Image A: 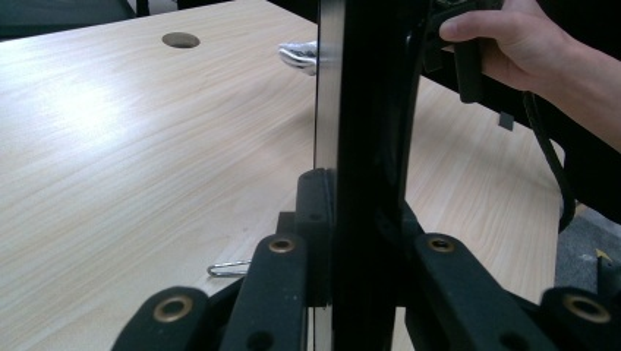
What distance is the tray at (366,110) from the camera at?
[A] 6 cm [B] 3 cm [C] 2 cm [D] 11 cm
[A]
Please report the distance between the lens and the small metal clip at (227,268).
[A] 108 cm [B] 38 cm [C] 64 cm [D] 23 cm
[D]
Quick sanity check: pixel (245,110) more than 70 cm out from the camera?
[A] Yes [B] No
[B]
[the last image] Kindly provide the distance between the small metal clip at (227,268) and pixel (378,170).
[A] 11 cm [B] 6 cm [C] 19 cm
[C]
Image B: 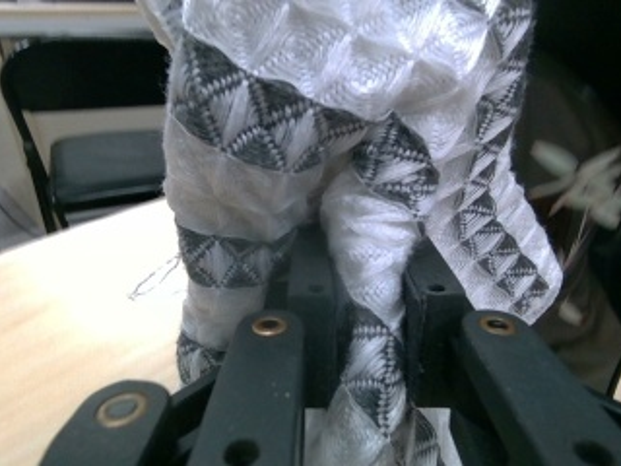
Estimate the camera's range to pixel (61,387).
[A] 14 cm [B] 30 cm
[B]
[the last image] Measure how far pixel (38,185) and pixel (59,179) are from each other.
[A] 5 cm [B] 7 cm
[A]
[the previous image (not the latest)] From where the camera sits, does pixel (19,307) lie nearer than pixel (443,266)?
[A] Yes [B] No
[B]
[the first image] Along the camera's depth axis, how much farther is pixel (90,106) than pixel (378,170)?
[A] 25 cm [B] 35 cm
[A]
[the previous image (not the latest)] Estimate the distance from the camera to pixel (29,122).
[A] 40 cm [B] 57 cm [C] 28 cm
[C]
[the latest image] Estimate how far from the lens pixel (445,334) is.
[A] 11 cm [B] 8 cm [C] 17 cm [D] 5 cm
[B]
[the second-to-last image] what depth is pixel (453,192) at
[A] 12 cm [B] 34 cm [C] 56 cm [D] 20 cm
[B]
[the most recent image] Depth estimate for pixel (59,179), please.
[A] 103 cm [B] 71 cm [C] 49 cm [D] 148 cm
[A]
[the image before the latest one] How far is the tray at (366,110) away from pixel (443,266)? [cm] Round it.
4 cm
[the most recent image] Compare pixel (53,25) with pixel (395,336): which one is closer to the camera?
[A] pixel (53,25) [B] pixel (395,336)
[B]
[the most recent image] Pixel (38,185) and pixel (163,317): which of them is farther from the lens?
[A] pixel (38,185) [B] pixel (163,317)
[A]
